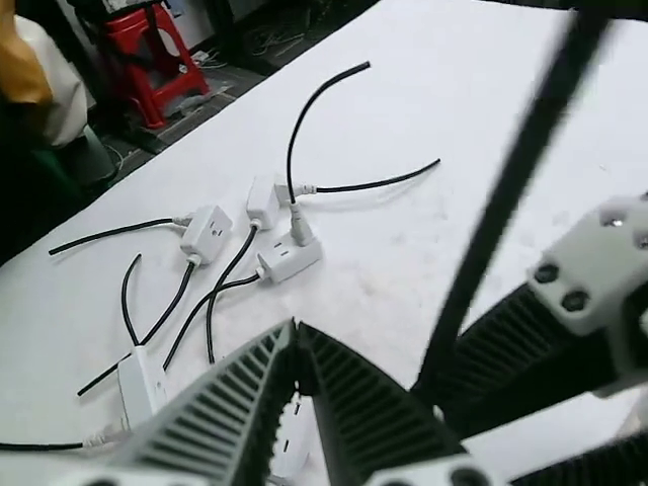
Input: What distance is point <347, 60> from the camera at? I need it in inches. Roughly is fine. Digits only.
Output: 23
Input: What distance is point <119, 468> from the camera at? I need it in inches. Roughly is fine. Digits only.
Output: 3
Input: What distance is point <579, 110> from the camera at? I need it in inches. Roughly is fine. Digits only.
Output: 17
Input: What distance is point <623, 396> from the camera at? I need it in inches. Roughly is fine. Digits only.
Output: 11
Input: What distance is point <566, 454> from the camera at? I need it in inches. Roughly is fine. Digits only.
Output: 10
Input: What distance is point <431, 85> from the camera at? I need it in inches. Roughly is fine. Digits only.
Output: 20
